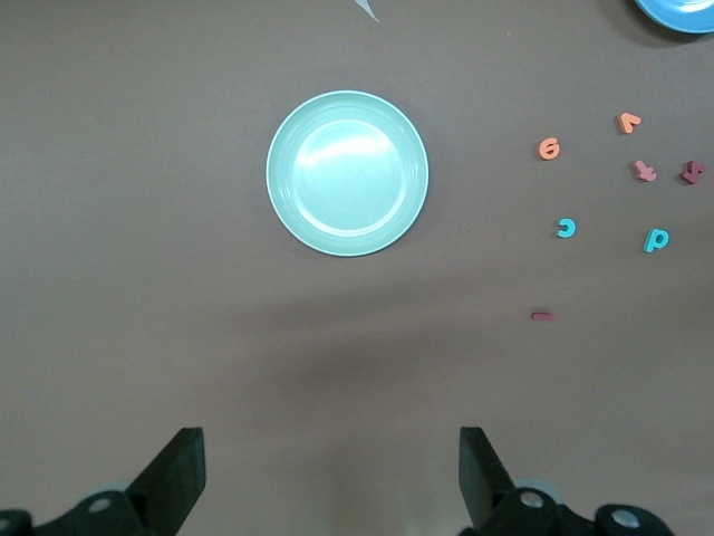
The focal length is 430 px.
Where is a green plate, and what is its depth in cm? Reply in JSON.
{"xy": [348, 166], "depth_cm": 54.4}
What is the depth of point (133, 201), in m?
0.55
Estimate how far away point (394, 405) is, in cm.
60.3
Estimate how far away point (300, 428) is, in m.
0.61
